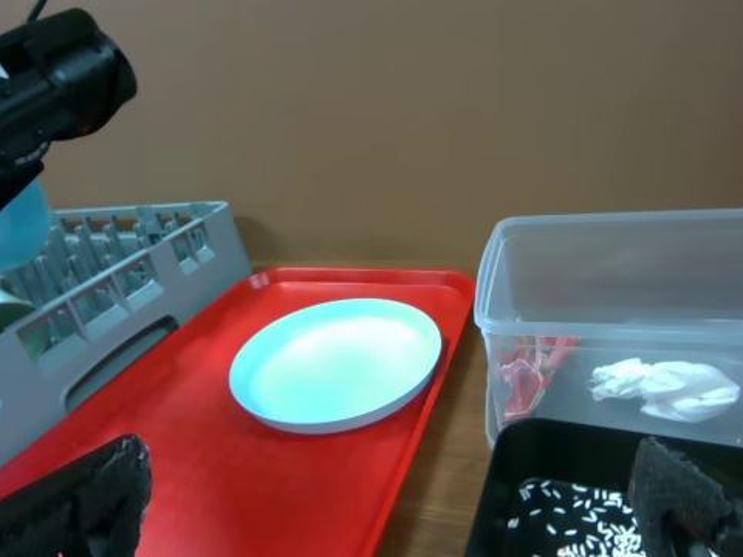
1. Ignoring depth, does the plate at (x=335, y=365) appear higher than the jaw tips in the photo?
yes
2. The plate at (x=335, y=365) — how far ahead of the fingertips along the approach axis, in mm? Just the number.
307
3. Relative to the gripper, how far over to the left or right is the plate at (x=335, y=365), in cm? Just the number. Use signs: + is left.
+5.2
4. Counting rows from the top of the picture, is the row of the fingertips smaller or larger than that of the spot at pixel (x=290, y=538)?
smaller
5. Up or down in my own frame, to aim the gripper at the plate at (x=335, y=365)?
down
